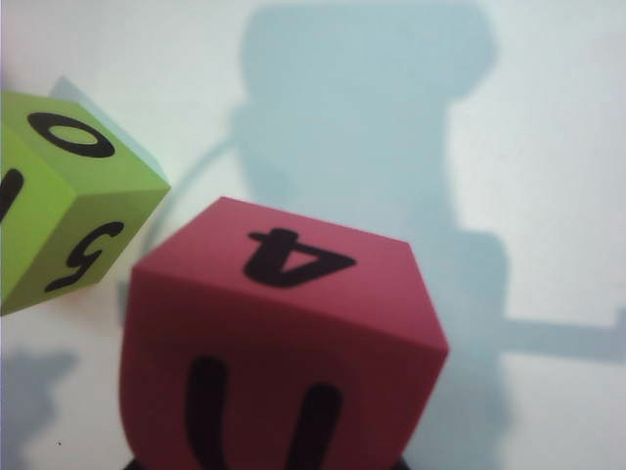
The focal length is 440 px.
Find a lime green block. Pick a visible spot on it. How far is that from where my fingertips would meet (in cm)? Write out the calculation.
Where the fingertips would meet: at (277, 407), depth ≈ 9.6 cm
Lime green block: at (88, 195), depth ≈ 12.7 cm
Forward = object depth − fingertip depth = 12.7 − 9.6 = 3.1 cm
Right of the fingertips ≈ -5.6 cm
Down from the fingertips ≈ -4.8 cm
Total distance = √(forward² + right² + down²) = √(3.1² + (-5.6)² + (-4.8)²) = 8.0 cm
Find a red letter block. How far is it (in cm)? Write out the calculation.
Location: (286, 348)
Edge pixels: (125, 333), (442, 333)
Apparent span = 442 − 125 = 317 px
Actual span ≈ 5.0 cm
Depth = focal length × actual span ÷ apparent span = 440 × 5.0 ÷ 317 = 6.9 cm
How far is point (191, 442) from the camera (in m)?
0.07
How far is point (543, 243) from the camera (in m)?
0.15
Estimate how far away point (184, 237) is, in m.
0.09
